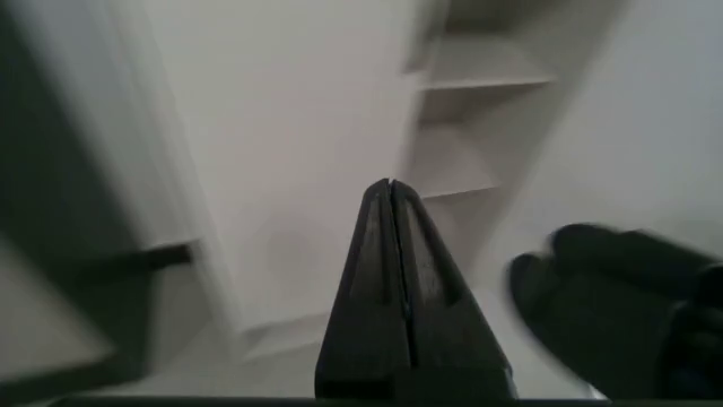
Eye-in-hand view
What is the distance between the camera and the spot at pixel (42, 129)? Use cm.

Around 47.7 cm

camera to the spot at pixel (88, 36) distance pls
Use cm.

Around 43.9 cm

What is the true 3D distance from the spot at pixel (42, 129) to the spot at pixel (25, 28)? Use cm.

Around 12.3 cm

